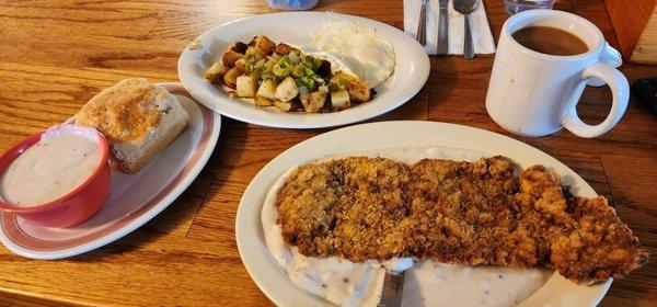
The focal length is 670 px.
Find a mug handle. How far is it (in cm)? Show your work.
Position in the image: (615, 105)
Opposite edges: (577, 135), (618, 70)
Size in the image = √((618 − 577)² + (135 − 70)²) = 77 px
True size ≈ 5.4 cm
Depth = focal length × true size ÷ size in the image = 670 × 5.4 ÷ 77 = 47.0 cm
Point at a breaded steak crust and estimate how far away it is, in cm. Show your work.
Position in the image: (453, 215)
Opposite edges: (279, 199), (637, 241)
Size in the image = √((637 − 279)² + (241 − 199)²) = 360 px
True size ≈ 24.2 cm
Depth = focal length × true size ÷ size in the image = 670 × 24.2 ÷ 360 = 45.0 cm
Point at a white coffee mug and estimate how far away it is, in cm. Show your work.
Position in the image: (552, 79)
Opposite edges: (488, 86), (622, 74)
Size in the image = √((622 − 488)² + (86 − 74)²) = 135 px
True size ≈ 10.1 cm
Depth = focal length × true size ÷ size in the image = 670 × 10.1 ÷ 135 = 50.1 cm
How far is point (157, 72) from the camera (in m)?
0.635
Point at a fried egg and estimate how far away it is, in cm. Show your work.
Position in the image: (356, 49)
Opposite edges: (321, 27), (393, 71)
Size in the image = √((393 − 321)² + (71 − 27)²) = 84 px
True size ≈ 7.9 cm
Depth = focal length × true size ÷ size in the image = 670 × 7.9 ÷ 84 = 63.0 cm
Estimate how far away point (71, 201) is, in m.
0.458
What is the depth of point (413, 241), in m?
0.437
